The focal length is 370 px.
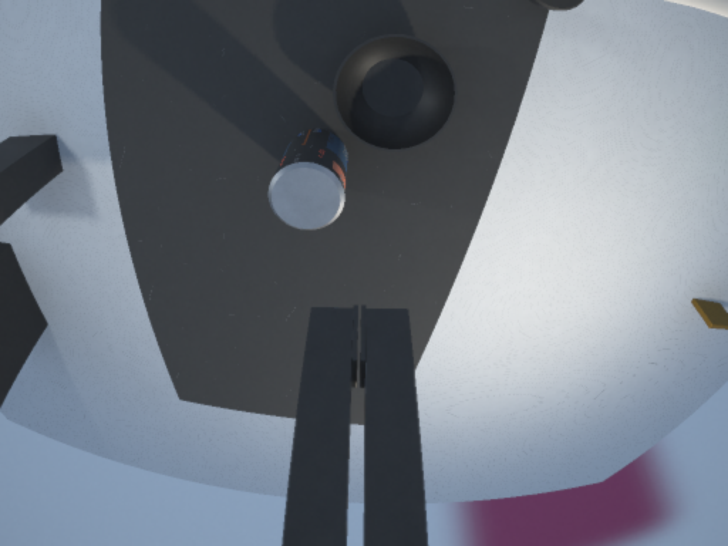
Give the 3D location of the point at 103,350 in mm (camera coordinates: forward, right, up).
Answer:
(2035, -1745, -518)

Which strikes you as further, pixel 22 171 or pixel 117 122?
pixel 22 171

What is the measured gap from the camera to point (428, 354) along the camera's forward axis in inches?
78.58

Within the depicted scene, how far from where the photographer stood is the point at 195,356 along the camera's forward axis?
678mm

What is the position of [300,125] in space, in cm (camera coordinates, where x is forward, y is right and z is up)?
(40.4, -7.3, 17.0)

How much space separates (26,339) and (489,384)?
3007mm

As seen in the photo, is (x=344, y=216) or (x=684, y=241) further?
(x=684, y=241)

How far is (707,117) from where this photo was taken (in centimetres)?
105.9

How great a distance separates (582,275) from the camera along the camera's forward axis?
1640 millimetres

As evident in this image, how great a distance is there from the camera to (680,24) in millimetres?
837

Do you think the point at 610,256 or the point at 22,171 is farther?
the point at 610,256

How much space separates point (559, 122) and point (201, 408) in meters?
2.770

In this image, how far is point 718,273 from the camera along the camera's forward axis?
1646mm

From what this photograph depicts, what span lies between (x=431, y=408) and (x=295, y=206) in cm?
232.2

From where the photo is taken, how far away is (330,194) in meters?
0.341

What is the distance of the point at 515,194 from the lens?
1369mm

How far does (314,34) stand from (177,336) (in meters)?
0.568
